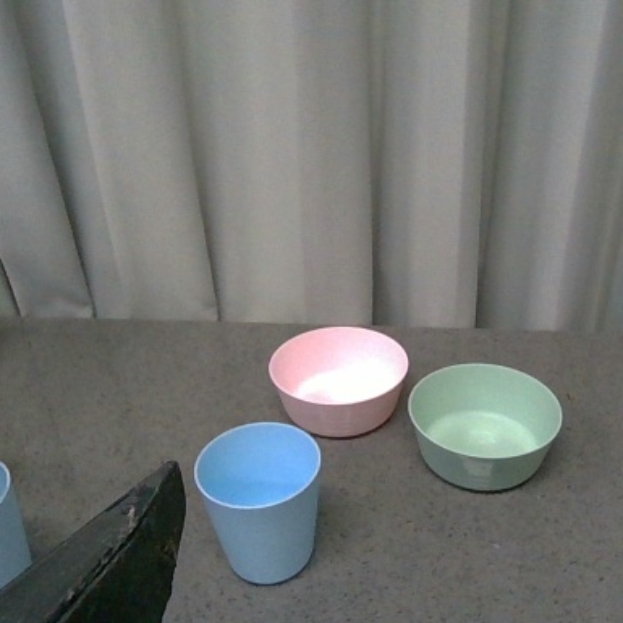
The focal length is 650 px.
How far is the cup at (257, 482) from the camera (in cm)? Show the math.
Real span ≈ 10.1 cm
Edges: (257, 423), (257, 583)
Apparent span = 583 − 423 = 160 px
Distance from the camera = focal length × real span / apparent span = 650 × 10.1 / 160 = 41.0 cm
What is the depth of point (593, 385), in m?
0.613
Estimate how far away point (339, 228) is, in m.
0.648
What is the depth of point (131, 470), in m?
0.512
